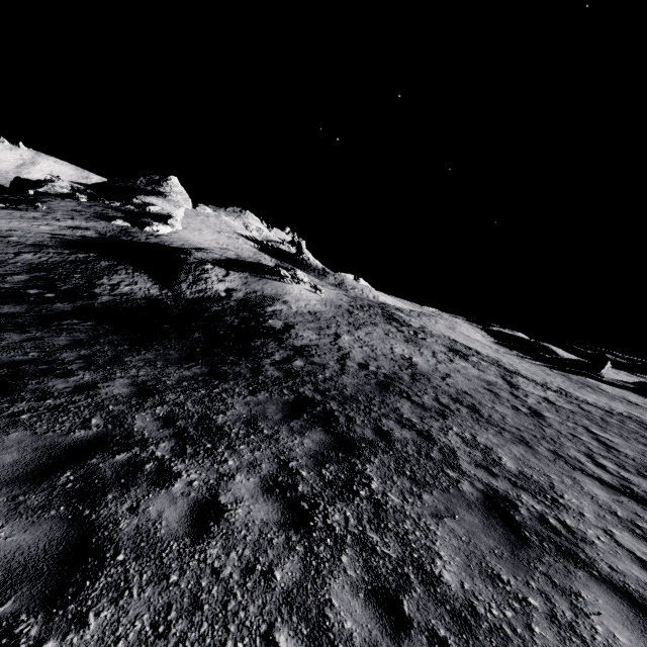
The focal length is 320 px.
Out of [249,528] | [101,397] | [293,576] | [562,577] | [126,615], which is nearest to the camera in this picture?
[126,615]

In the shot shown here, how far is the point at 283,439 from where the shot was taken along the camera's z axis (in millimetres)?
5660

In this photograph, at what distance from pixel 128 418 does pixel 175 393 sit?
1417 millimetres

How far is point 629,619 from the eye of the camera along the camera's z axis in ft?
11.1

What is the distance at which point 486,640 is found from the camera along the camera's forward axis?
278cm

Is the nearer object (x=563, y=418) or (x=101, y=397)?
(x=101, y=397)

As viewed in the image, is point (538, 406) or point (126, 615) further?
point (538, 406)

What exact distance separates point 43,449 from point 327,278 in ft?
183

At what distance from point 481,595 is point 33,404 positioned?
6.51 meters

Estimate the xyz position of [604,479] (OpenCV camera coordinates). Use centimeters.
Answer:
(618, 344, 712)

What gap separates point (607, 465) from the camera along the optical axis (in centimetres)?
812

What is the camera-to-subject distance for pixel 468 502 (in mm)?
4859

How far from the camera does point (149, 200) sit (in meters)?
56.2

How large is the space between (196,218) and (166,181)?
53.0 ft

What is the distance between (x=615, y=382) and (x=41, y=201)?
78.0 meters

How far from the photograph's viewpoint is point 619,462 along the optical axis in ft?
28.2

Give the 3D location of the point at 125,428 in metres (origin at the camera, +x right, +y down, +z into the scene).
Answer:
(-3.00, 1.59, 4.91)

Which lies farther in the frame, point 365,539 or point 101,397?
point 101,397

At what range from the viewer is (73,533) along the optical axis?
2.95 m

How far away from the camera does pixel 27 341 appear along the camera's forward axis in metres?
8.33

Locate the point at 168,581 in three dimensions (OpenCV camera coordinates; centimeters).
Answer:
(-129, 215, 269)

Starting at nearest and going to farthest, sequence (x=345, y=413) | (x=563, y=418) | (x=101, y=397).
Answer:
1. (x=101, y=397)
2. (x=345, y=413)
3. (x=563, y=418)

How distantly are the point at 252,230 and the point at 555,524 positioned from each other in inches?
3199
